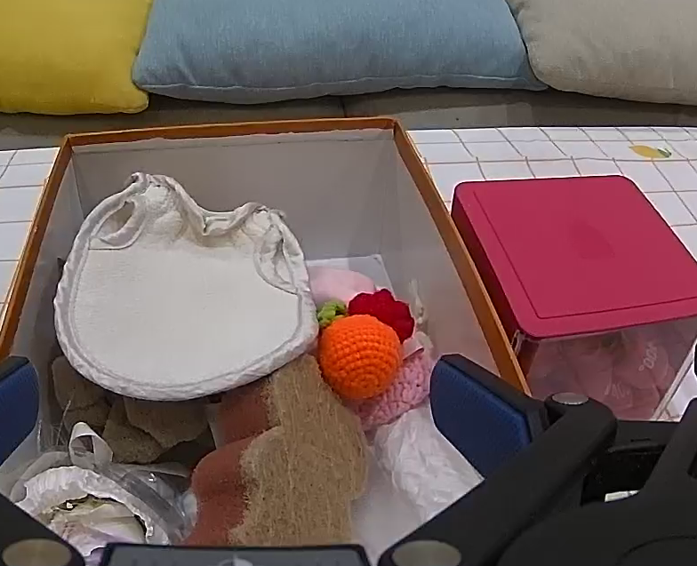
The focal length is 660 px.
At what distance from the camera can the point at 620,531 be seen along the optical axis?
2.69 inches

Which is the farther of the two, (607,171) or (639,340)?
(607,171)

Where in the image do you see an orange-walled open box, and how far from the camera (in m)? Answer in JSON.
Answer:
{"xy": [461, 253], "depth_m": 0.312}

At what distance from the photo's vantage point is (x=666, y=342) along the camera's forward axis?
0.305 meters

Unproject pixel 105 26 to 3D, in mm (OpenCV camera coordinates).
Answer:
(-244, -262, 608)

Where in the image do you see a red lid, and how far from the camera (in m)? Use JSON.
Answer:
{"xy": [577, 249], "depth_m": 0.317}

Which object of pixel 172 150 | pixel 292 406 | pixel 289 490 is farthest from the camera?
pixel 172 150

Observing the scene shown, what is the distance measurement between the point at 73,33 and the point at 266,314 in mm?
446

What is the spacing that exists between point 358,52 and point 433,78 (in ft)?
0.295

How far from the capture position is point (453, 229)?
324 mm

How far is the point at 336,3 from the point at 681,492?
0.646 metres

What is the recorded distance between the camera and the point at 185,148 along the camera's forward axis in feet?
1.301

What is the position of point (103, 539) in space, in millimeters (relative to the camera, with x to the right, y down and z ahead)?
(-88, 99, 224)

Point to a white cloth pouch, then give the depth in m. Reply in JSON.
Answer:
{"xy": [182, 301], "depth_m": 0.316}

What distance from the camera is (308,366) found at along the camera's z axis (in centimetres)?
30.1

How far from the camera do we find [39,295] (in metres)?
0.300

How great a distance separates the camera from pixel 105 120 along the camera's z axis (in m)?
0.624

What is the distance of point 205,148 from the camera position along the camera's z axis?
0.399m

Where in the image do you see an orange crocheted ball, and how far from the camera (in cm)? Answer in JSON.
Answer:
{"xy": [358, 354], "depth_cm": 31.0}

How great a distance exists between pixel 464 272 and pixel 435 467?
0.093 metres

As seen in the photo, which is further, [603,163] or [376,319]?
[603,163]
